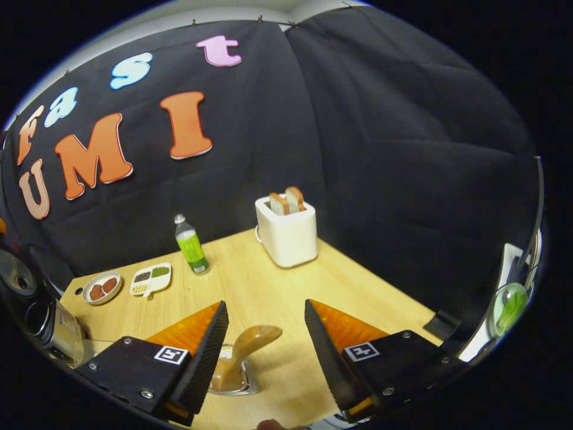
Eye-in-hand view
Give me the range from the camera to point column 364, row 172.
26.6in
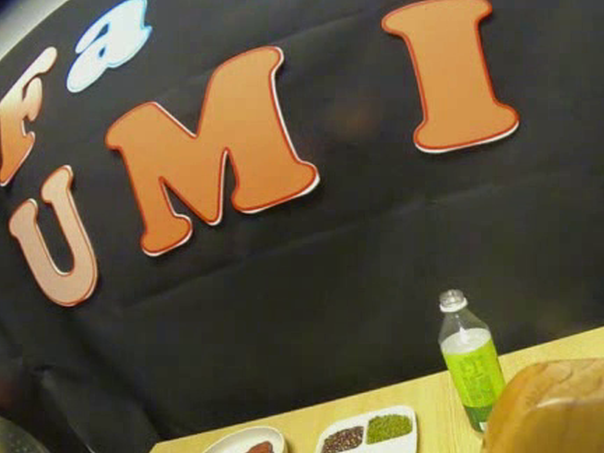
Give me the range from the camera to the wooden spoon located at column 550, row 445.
2.6in
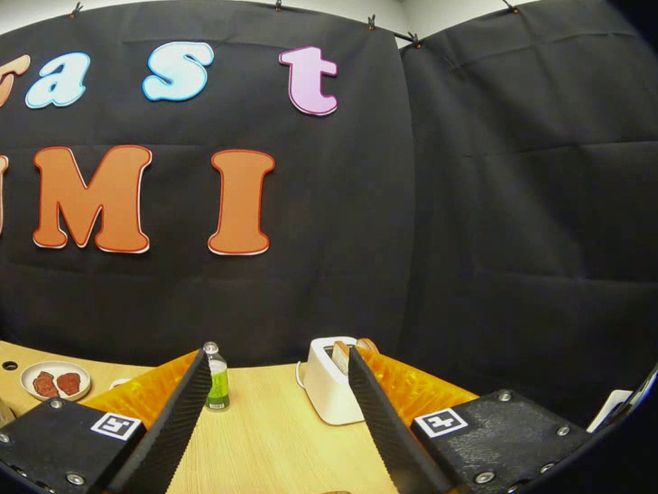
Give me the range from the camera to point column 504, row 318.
24.9in
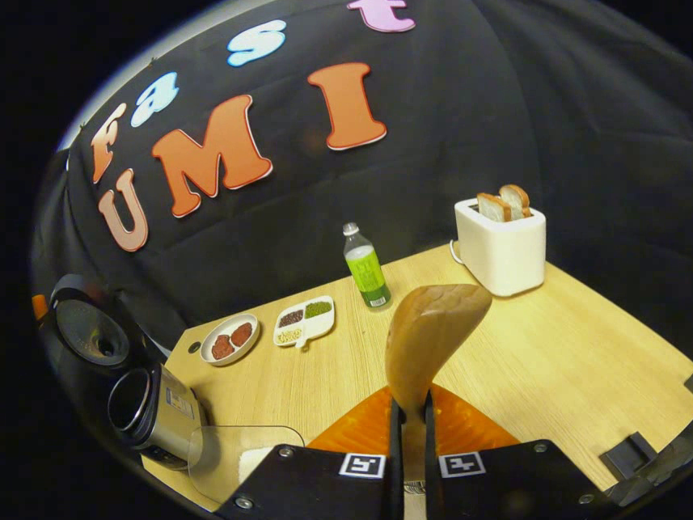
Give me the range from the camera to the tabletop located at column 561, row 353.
9.7in
